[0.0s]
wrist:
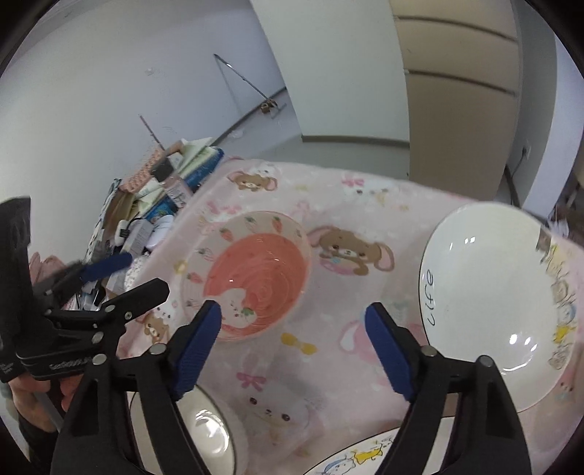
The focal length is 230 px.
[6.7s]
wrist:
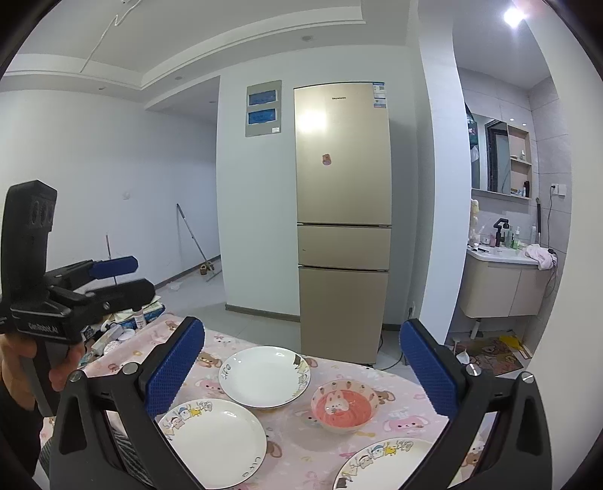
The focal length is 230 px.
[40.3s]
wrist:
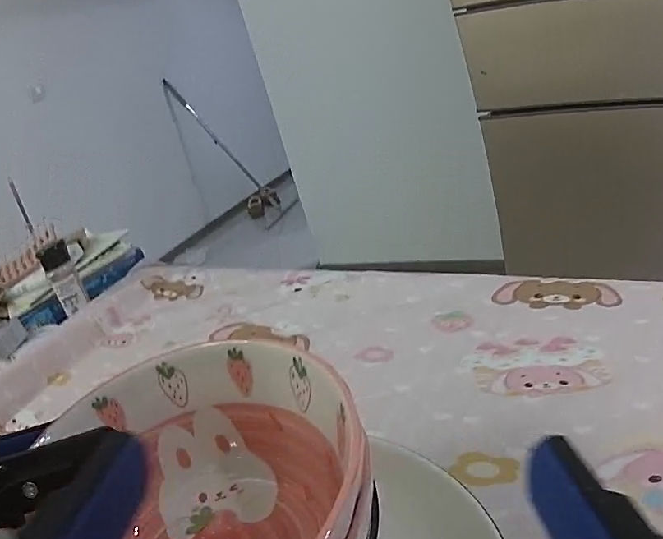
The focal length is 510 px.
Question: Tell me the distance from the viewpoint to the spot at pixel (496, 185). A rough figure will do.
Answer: Approx. 116 centimetres.

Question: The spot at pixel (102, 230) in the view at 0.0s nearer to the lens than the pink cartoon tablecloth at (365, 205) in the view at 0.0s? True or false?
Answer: False.

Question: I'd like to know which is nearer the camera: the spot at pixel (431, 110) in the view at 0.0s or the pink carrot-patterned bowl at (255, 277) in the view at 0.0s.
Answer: The pink carrot-patterned bowl at (255, 277) in the view at 0.0s.

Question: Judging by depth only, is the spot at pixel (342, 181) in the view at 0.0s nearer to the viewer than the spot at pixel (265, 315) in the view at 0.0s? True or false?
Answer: False.

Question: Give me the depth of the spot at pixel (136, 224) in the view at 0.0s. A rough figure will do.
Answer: Approx. 32 centimetres.

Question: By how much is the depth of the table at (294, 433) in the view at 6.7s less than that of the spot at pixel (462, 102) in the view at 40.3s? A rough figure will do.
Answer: 129 centimetres.

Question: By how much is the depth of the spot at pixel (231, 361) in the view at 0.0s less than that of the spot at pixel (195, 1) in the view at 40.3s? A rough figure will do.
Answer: 291 centimetres.

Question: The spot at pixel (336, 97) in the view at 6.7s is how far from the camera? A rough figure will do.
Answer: Approx. 106 centimetres.

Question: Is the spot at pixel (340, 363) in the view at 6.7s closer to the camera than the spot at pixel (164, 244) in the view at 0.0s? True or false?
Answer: False.

